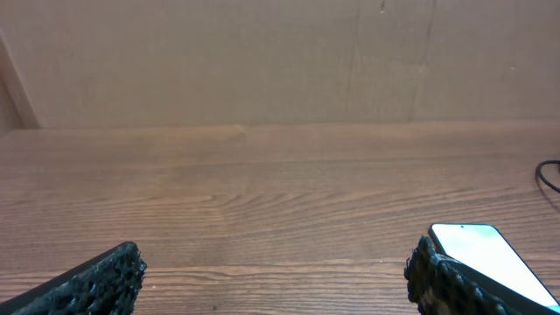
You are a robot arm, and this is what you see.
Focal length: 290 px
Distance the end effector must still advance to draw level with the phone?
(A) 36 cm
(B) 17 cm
B
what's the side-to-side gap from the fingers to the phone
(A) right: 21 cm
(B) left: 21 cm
A
